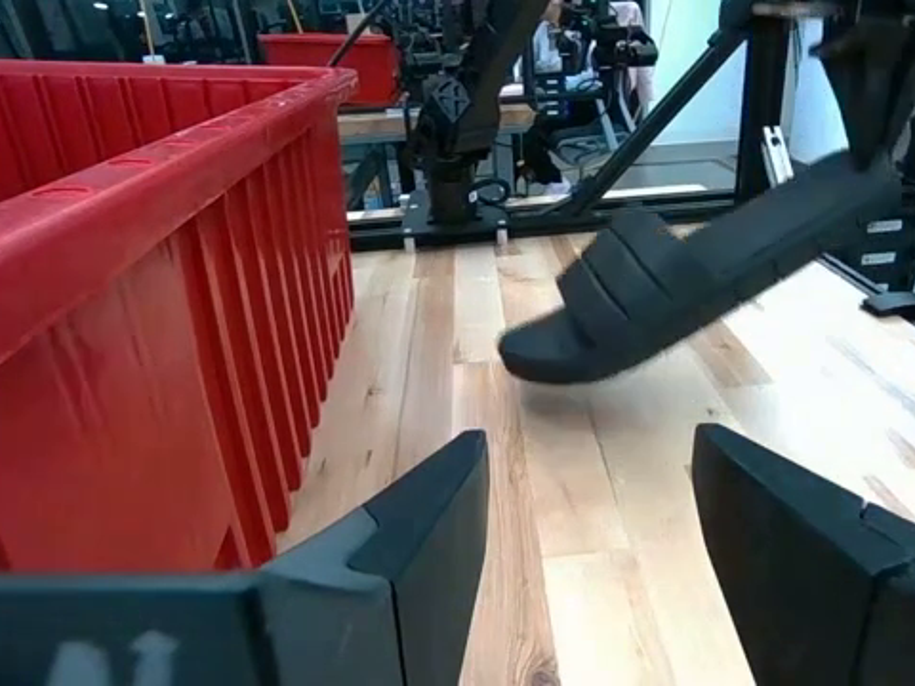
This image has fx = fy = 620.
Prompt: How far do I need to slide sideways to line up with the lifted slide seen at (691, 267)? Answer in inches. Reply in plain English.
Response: About 2.9 inches right.

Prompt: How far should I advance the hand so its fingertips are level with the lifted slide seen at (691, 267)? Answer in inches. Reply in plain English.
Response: Estimated 9.8 inches.

